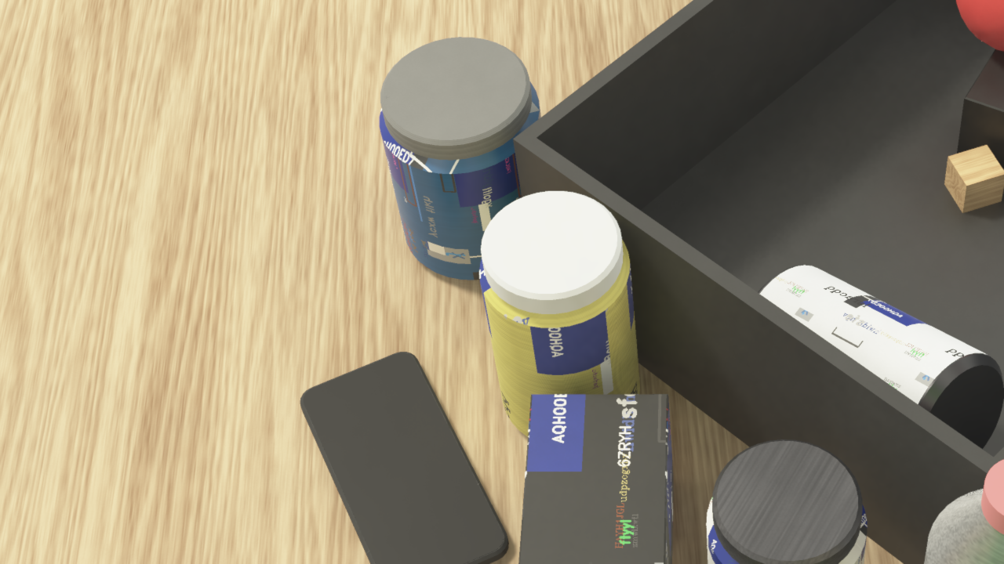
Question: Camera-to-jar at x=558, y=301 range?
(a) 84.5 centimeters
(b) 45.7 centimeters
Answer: (a)

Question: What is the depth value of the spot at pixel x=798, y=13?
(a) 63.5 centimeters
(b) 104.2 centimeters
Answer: (b)

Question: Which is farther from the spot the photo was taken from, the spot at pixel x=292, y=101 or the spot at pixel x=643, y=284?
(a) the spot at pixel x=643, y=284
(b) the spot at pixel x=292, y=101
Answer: (b)

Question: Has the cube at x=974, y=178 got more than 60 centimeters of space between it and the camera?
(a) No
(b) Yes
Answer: (b)

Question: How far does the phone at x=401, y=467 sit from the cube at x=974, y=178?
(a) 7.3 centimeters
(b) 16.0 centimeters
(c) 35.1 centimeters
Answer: (c)

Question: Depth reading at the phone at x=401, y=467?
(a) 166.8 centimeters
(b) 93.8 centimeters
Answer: (b)

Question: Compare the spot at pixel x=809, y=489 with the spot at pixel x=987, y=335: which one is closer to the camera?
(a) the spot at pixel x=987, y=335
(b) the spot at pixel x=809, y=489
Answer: (b)

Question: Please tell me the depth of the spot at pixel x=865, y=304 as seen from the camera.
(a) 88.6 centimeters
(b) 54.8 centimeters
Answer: (a)

